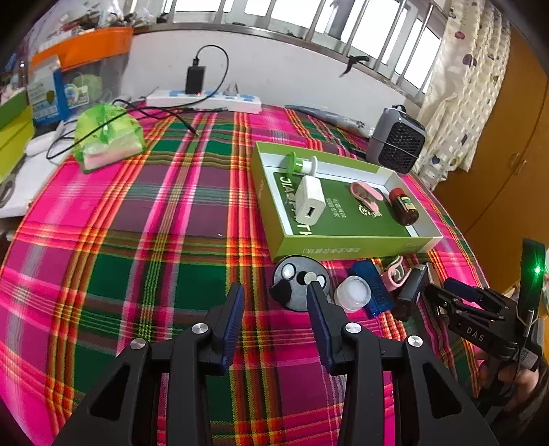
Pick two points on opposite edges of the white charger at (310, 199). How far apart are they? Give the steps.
Physical size ≈ 5.0 cm
Edges: (310, 175), (310, 225)
Apparent size = 225 - 175 = 50 px
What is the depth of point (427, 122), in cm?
53.7
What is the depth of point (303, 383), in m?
0.113
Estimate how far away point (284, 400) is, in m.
0.103
